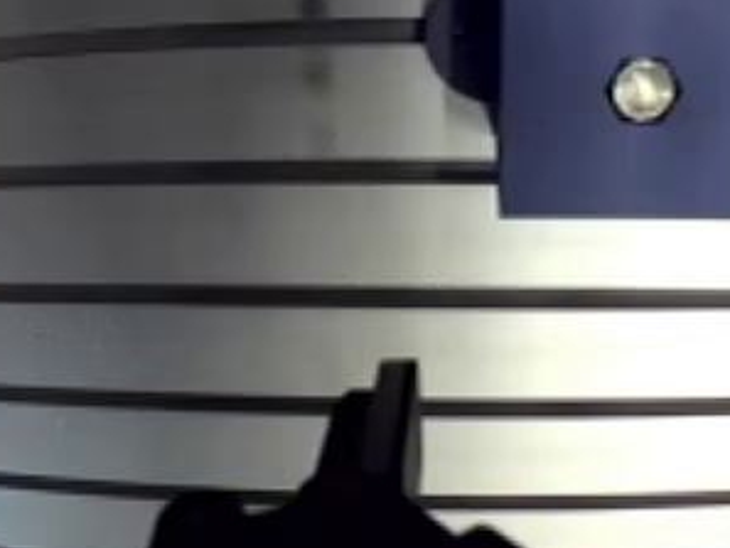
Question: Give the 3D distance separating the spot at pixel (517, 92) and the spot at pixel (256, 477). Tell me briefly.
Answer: The distance is about 8.9 inches.

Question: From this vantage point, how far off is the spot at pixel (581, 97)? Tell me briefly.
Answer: About 9.4 inches from the camera.

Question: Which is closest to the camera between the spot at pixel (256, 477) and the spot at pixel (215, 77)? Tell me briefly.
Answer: The spot at pixel (215, 77) is closest.

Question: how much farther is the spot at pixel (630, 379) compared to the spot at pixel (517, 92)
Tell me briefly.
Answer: Estimated 4.6 inches.

